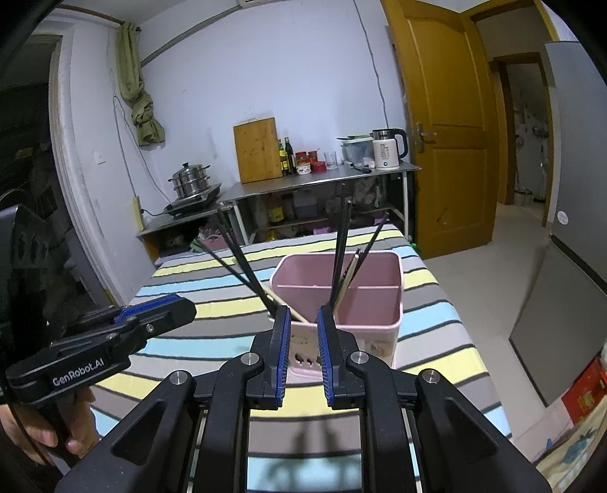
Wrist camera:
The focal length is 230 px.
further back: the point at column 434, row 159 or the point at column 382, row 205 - the point at column 382, row 205
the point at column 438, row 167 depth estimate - 4.1 feet
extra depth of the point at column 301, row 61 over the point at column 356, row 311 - 3.2 feet
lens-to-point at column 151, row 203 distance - 4.8 feet
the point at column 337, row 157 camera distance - 5.1 feet
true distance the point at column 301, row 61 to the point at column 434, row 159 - 3.7 feet
